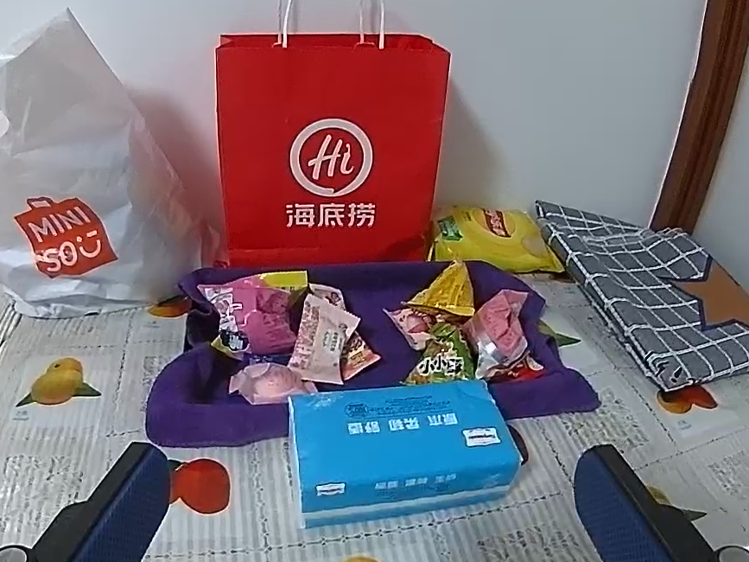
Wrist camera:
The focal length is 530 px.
From which side should air be blown at the yellow packet @ <504, 238> to move it away from the photo's middle, right or left? Answer: left
Does the yellow packet @ <504, 238> appear somewhere other than right of the photo's centre? Answer: no
